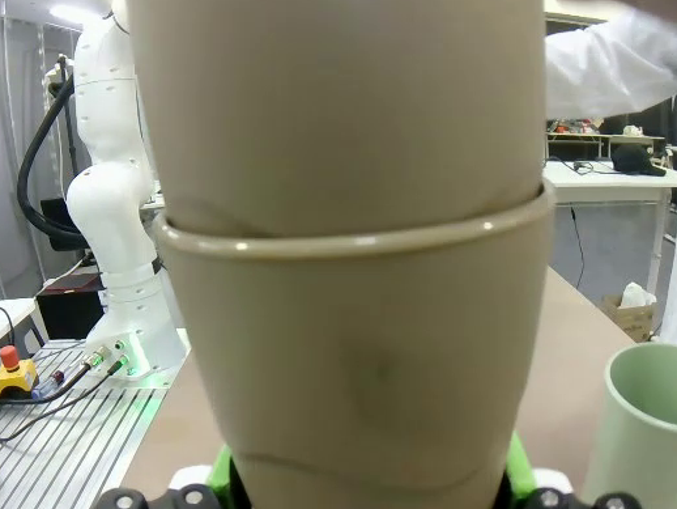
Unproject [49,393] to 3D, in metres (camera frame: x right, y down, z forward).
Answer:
(-0.559, 0.260, 0.755)

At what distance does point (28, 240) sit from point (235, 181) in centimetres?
443.3

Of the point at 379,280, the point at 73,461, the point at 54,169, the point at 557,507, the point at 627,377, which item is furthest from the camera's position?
the point at 54,169

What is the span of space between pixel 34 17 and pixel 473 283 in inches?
193.87

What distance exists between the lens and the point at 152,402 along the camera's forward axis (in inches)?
29.42

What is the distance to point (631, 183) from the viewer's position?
168.7cm

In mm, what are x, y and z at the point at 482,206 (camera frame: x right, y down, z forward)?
(20, -7, 62)

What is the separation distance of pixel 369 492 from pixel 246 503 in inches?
1.61

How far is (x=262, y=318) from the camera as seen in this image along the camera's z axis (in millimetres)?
66

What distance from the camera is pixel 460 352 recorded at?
68 millimetres

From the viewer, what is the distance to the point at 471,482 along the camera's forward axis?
0.083 meters

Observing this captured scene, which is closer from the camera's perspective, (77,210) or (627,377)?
(627,377)

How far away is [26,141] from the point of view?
3.486m

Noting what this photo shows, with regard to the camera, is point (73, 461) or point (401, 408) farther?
point (73, 461)

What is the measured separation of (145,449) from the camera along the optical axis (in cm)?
43.1

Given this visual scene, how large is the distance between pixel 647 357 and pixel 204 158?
0.950 feet

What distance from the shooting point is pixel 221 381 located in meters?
0.077

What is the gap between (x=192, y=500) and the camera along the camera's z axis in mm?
87

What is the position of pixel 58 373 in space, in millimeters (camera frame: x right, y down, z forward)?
(-574, 237, 817)

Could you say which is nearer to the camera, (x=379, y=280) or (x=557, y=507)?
(x=379, y=280)

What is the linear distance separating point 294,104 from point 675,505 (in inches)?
10.89

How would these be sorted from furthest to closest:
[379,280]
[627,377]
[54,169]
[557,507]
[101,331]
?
[54,169], [101,331], [627,377], [557,507], [379,280]

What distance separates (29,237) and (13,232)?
25.4 centimetres
